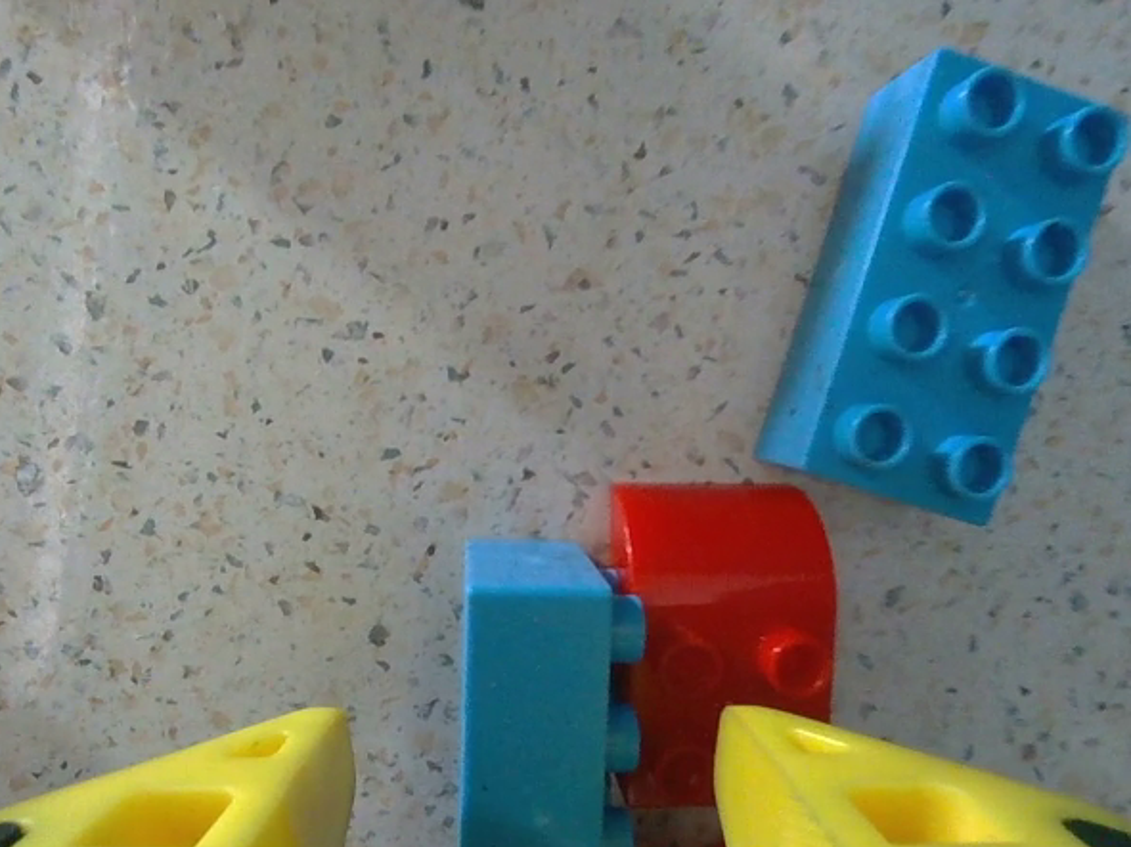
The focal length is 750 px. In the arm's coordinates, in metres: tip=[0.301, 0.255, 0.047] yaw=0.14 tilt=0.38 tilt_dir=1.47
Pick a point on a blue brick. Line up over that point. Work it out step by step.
Blue brick: at (534, 727)
Where the gripper would land: (529, 730)
Gap right in the picture ≈ 0.001 m
Gap up in the picture ≈ 0.000 m
Picture right, in the arm's axes = (cos(yaw), sin(yaw)) = (cos(0.14), sin(0.14)) = (0.990, 0.140)
Picture up, in the arm's axes = (-sin(yaw), cos(yaw)) = (-0.140, 0.990)
Move = gap right · picture right + gap up · picture up = 0.001 · (0.990, 0.140) + 0.000 · (-0.140, 0.990) = (0.001, 0.000) m
Target = tip + move = (0.301, 0.255) + (0.001, 0.000) = (0.302, 0.255) m
Distance to move = √(0.001² + 0.000²) = 0.001 m
Lined up before the move (within 0.02 m)? 0.001 < 0.02, so yes
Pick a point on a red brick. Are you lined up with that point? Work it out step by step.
Red brick: at (726, 641)
Where the gripper would land: (529, 730)
Gap right in the picture ≈ 0.030 m
Gap up in the picture ≈ 0.007 m
Picture right, in the arm's axes = (cos(yaw), sin(yaw)) = (cos(0.14), sin(0.14)) = (0.990, 0.140)
Picture up, in the arm's axes = (-sin(yaw), cos(yaw)) = (-0.140, 0.990)
Move = gap right · picture right + gap up · picture up = 0.030 · (0.990, 0.140) + 0.007 · (-0.140, 0.990) = (0.029, 0.011) m
Target = tip + move = (0.301, 0.255) + (0.029, 0.011) = (0.330, 0.266) m
Distance to move = √(0.029² + 0.011²) = 0.031 m
Lined up (within 0.02 m)? 0.031 ≥ 0.02, so no
